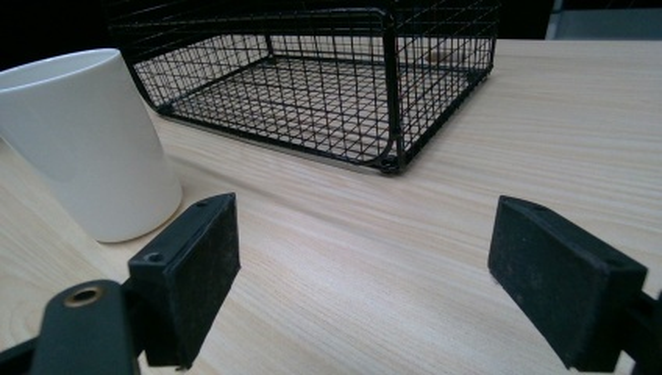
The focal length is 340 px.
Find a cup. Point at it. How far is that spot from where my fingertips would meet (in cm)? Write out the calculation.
Where the fingertips would meet: pixel (357, 207), depth: about 11.2 cm
Cup: pixel (85, 141), depth: about 17.4 cm
Forward = object depth - fingertip depth = 17.4 - 11.2 = 6.2 cm
Right of the fingertips: about -13.5 cm
Down from the fingertips: about -3.0 cm
Total distance = sqrt(forward^2 + right^2 + down^2) = sqrt(6.2^2 + (-13.5)^2 + (-3.0)^2) = 15.2 cm
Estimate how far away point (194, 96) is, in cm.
42.2
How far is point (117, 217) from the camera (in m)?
0.202
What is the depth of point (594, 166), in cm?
21.0
